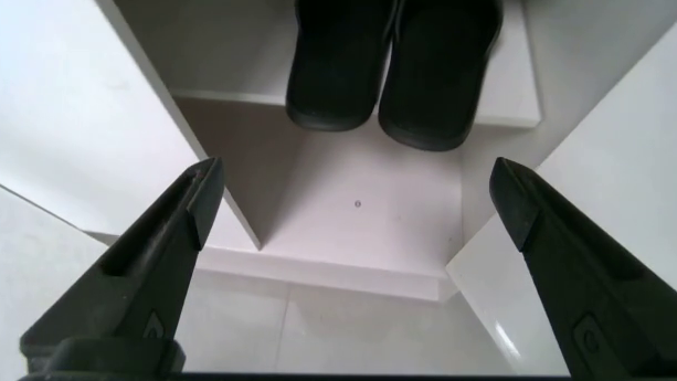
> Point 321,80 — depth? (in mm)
292 mm or so.
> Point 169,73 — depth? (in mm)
318 mm or so.
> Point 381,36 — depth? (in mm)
306 mm or so.
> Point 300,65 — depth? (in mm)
298 mm or so.
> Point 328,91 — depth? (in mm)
287 mm or so.
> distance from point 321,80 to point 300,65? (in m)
I'd say 0.024 m.
